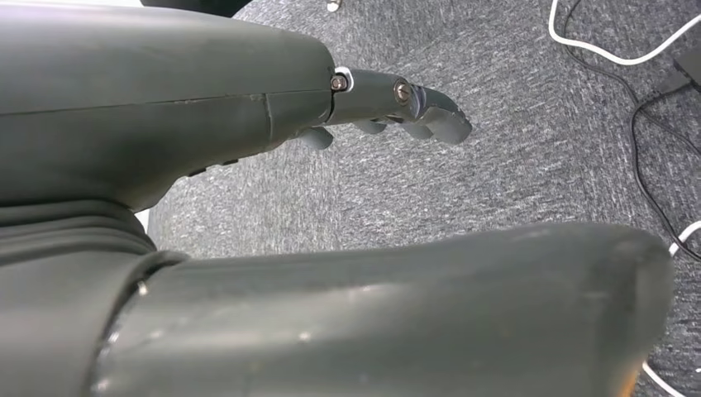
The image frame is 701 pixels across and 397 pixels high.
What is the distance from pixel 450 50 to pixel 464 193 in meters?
0.19

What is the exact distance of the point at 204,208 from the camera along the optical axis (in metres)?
0.69

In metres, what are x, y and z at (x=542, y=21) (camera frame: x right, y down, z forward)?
(0.216, -0.206, 0.403)

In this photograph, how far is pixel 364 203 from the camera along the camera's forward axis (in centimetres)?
50.9

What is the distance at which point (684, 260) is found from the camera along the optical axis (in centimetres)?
31.8

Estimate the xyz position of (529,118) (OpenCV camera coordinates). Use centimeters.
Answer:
(20.0, -9.5, 40.3)

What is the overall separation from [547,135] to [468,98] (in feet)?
0.34

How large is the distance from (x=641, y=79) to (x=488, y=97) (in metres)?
0.15

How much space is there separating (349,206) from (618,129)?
13.03 inches

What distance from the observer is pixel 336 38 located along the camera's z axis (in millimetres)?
560

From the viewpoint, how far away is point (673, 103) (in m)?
0.33

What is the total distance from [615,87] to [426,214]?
0.24 m

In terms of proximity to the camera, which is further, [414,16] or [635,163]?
[414,16]

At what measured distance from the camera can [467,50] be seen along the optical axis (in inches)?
17.65

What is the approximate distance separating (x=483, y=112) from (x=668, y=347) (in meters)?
0.29

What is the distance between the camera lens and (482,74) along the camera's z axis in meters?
0.44

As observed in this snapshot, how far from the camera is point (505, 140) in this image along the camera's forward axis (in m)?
0.42

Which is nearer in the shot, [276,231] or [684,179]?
[684,179]

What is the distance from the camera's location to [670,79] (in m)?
0.33

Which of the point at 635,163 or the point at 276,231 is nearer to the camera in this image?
the point at 635,163

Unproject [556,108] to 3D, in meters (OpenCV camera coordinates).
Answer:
(0.223, -0.102, 0.389)
